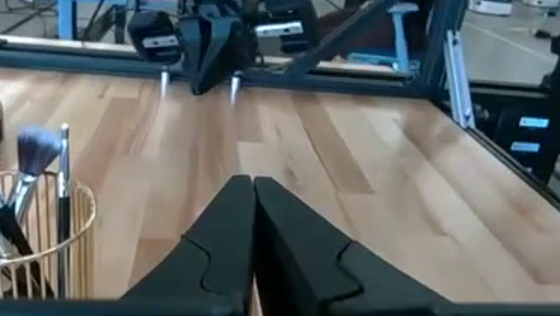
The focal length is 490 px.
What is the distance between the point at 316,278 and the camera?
0.220ft

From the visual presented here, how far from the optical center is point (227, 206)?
3.47 inches

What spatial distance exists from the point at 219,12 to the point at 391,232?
25.1 centimetres

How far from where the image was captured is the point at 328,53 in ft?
2.42

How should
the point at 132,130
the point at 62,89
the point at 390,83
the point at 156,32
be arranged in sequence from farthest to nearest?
the point at 390,83, the point at 62,89, the point at 132,130, the point at 156,32

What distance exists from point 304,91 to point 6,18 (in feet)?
9.42

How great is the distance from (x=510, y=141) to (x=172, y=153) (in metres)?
0.56

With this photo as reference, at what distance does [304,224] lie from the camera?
83mm

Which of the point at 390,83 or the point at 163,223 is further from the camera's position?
the point at 390,83

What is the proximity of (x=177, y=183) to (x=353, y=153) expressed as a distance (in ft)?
0.70

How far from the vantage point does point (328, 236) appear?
0.08 m

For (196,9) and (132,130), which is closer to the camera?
(196,9)

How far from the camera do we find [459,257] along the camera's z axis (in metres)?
0.42

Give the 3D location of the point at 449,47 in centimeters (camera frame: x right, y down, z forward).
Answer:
(24.3, -16.2, 73.6)

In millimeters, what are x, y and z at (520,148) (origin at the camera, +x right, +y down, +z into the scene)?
(375, -17, 826)

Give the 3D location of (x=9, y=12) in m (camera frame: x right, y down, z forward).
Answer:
(-1.783, -0.954, 2.962)

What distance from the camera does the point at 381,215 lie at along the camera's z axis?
463mm

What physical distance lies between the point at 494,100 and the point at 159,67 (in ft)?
1.69

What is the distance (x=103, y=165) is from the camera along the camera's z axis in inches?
18.41

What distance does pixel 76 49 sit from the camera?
0.76m

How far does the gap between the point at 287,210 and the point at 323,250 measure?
1.6cm

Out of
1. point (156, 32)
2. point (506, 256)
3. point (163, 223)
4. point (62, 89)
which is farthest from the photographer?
point (62, 89)
